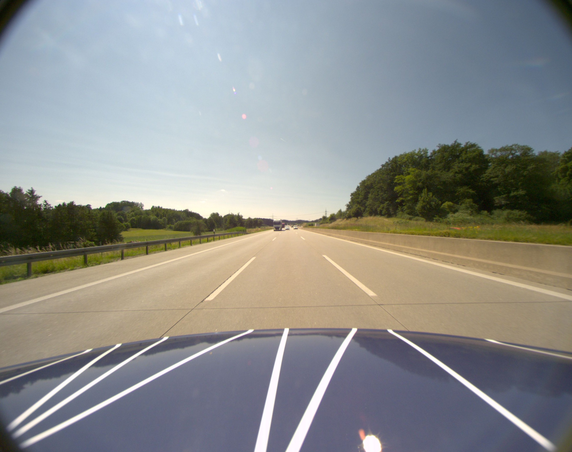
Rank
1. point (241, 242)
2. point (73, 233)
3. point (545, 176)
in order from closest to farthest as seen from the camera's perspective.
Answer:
1. point (241, 242)
2. point (545, 176)
3. point (73, 233)

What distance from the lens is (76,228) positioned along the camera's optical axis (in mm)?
65764

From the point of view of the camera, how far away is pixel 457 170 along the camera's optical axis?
69454mm

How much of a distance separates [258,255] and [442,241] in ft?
28.9

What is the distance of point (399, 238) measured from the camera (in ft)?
36.2

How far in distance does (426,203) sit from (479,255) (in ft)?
229

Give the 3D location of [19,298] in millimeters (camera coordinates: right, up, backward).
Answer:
(-6946, -1814, -5221)

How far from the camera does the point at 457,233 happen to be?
8.81m

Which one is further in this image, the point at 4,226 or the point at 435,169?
the point at 435,169

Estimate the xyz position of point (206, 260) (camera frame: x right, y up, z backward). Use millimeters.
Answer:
(-4197, -1667, -10494)

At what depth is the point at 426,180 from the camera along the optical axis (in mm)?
74887

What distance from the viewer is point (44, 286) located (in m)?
6.29

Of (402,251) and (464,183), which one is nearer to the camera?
(402,251)

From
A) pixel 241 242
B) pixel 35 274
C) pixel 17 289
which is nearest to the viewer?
pixel 17 289

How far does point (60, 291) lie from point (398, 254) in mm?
13040

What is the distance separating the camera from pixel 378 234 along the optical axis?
1360cm

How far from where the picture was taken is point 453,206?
218 feet

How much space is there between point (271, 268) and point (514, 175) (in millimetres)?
80966

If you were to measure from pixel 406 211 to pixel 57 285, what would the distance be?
9099cm

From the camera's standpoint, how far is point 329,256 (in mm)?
10535

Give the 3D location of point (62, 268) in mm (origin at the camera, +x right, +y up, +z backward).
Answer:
(-9572, -1712, -8545)

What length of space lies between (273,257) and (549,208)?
8610 centimetres

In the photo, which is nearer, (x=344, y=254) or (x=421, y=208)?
(x=344, y=254)
